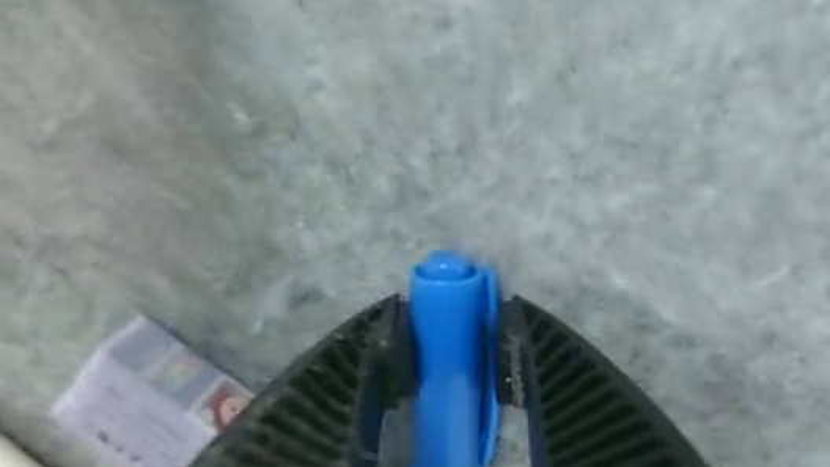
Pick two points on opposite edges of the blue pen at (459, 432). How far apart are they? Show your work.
Physical size ≈ 1.5 cm
Opposite edges: (412, 433), (497, 432)
Size in the image = √((497 - 412)² + (433 - 432)²) = 85 px
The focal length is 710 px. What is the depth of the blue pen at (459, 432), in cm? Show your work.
Distance from the camera = focal length · physical size / size in the image = 710 · 1.5 / 85 = 12.5 cm
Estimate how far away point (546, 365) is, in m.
0.107
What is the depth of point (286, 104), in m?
0.114
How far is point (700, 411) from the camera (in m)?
0.125
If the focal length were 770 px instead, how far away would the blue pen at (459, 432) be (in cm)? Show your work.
Distance from the camera = focal length · physical size / size in the image = 770 · 1.5 / 85 = 13.6 cm
